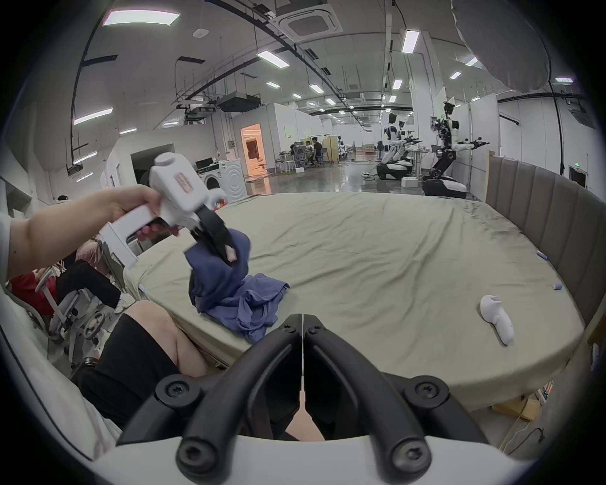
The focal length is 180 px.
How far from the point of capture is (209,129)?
6.493 m

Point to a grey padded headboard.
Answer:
[540,210]

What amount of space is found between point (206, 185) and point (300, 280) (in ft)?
10.491

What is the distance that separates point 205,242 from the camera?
1.031 ft

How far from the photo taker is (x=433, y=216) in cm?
69.7

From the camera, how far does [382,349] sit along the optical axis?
258 mm

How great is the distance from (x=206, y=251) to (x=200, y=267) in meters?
0.035

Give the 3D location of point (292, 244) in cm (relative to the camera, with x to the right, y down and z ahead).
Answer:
(-3.6, 0.6, 62.1)

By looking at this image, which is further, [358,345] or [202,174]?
[202,174]

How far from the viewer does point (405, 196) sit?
3.326 feet

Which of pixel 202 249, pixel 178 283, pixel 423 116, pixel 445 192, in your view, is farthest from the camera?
pixel 423 116

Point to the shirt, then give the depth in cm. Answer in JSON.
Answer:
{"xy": [229, 293], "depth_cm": 37.4}

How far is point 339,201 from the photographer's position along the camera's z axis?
1.019m

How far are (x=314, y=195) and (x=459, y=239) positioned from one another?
3.025 ft

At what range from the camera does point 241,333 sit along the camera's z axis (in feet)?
1.059

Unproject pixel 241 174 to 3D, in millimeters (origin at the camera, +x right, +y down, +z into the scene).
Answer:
(-1155, -1279, 3105)

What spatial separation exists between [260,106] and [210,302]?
28.206 feet

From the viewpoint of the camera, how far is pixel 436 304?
0.308 meters

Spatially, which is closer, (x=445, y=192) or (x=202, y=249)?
(x=202, y=249)
